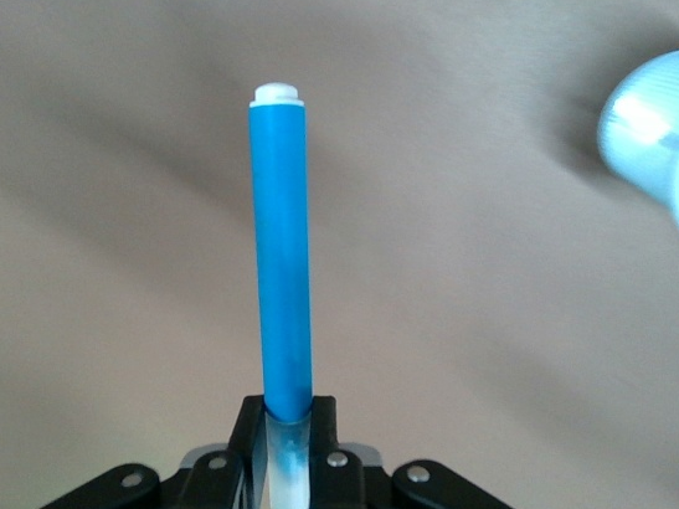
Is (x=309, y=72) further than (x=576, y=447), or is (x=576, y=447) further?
(x=576, y=447)

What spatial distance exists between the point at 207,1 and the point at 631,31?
0.247 meters

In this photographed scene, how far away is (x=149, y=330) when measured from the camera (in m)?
0.399

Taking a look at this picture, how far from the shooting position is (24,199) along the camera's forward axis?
1.189ft

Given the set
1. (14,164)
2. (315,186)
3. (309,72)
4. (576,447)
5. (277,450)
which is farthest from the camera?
(576,447)

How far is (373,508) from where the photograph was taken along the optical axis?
0.352 feet

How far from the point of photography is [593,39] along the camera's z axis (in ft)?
0.896

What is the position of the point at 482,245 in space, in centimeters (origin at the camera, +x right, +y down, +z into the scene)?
(9.7, -0.6, 33.2)

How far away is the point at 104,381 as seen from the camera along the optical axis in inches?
16.94

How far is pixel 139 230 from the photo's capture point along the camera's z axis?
36.1 cm

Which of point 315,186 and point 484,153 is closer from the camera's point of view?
point 484,153

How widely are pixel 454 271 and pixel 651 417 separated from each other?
0.193 metres

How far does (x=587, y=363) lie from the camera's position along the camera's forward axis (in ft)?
1.180

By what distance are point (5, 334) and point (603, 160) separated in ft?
1.640

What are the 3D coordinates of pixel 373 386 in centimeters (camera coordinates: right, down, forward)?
(2.7, 10.7, 39.3)

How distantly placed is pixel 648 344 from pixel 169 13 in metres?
0.394

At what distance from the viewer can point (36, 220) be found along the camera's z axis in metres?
0.369
